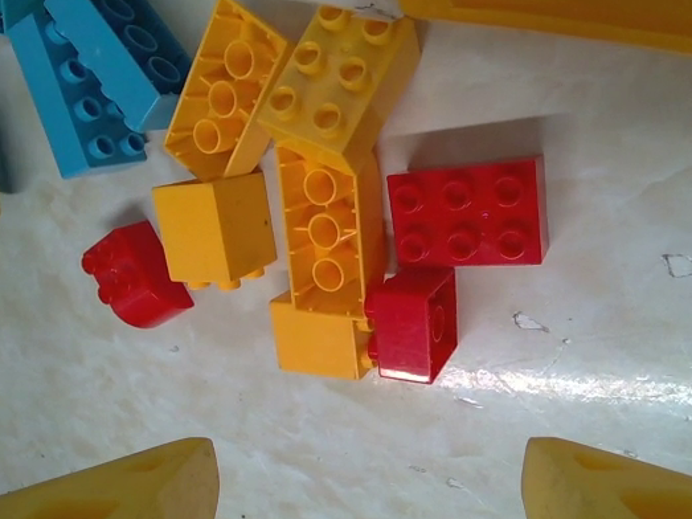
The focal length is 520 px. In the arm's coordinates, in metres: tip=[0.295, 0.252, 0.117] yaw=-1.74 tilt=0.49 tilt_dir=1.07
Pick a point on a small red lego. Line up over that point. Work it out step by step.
Small red lego: at (413, 325)
Going straight down, the gripper lands at: (504, 286)
Gap right in the image: about -0.022 m
Gap up in the image: about -0.007 m
Image right, in the arm's axes = (cos(yaw), sin(yaw)) = (cos(-1.74), sin(-1.74)) = (-0.168, -0.986)
Image up, in the arm's axes = (-sin(yaw), cos(yaw)) = (0.986, -0.168)
Move = gap right * image right + gap up * image up = -0.022 * (-0.168, -0.986) + (-0.007) * (0.986, -0.168) = (-0.003, 0.023) m
New position = tip + move = (0.295, 0.252) + (-0.003, 0.023) = (0.292, 0.275) m
Length of the move = sqrt((-0.003)^2 + 0.023^2) = 0.023 m
Lined up already (within 0.02 m)? 0.023 >= 0.02, so no
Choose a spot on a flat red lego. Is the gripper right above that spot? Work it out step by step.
Flat red lego: at (469, 213)
Going straight down, the gripper lands at: (504, 286)
Gap right in the image: about -0.009 m
Gap up in the image: about 0.029 m
Image right, in the arm's axes = (cos(yaw), sin(yaw)) = (cos(-1.74), sin(-1.74)) = (-0.168, -0.986)
Image up, in the arm's axes = (-sin(yaw), cos(yaw)) = (0.986, -0.168)
Move = gap right * image right + gap up * image up = -0.009 * (-0.168, -0.986) + 0.029 * (0.986, -0.168) = (0.030, 0.004) m
New position = tip + move = (0.295, 0.252) + (0.030, 0.004) = (0.325, 0.256) m
Length of the move = sqrt(0.030^2 + 0.004^2) = 0.030 m
Lined up (within 0.02 m)? 0.030 >= 0.02, so no
